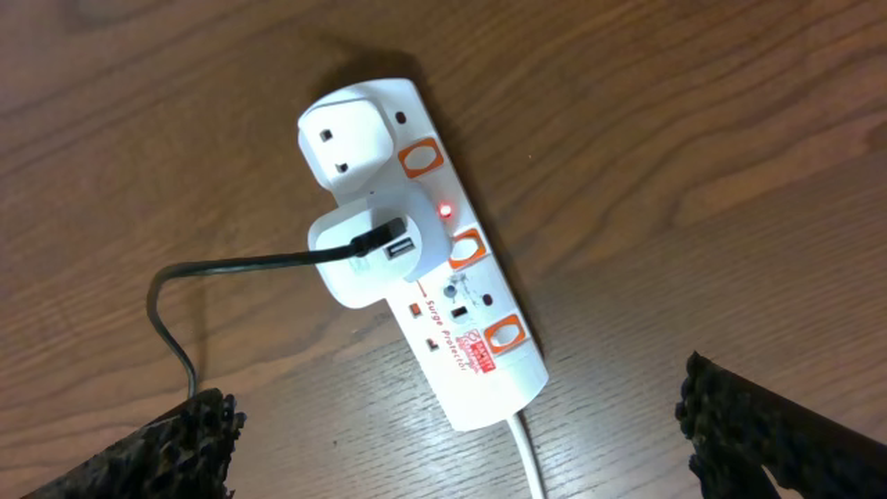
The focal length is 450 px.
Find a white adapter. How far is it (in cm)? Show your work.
Location: (370, 146)
Edges: (328, 96), (484, 426)
Span in pixels = √((484 − 328)² + (426 − 96)²) = 365 px
Physical span ≈ 20.7 cm
Distance = focal length × physical span / span in pixels = 450 × 20.7 / 365 = 25.5 cm
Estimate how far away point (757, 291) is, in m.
0.260
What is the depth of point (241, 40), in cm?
26.5
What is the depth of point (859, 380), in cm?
26.3
